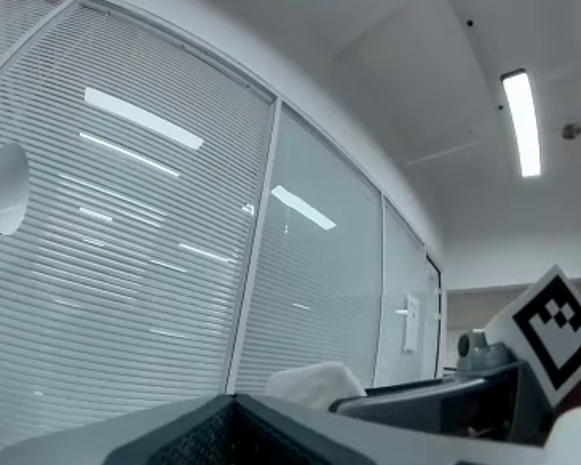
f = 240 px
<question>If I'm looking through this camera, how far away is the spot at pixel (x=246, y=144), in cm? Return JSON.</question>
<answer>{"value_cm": 98.8}</answer>
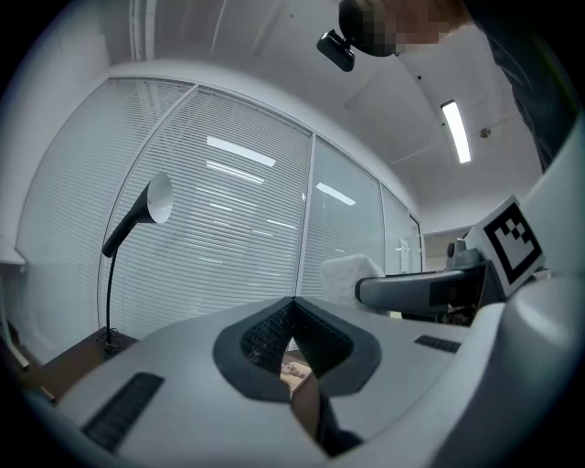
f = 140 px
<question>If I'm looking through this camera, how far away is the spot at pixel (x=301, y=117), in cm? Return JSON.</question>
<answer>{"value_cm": 101.9}</answer>
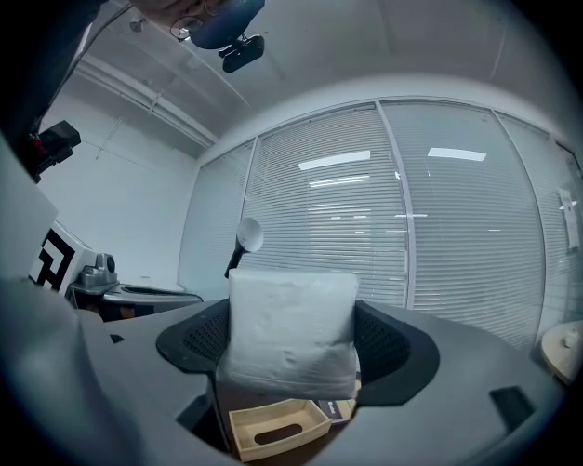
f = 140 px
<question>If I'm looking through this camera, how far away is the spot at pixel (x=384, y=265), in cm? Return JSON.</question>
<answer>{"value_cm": 55.1}</answer>
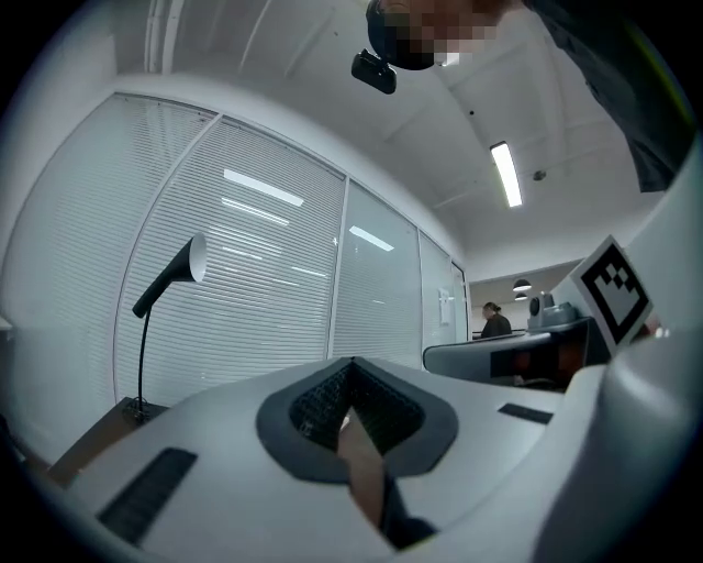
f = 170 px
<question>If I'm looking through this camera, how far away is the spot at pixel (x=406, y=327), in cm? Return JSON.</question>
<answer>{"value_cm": 137.5}</answer>
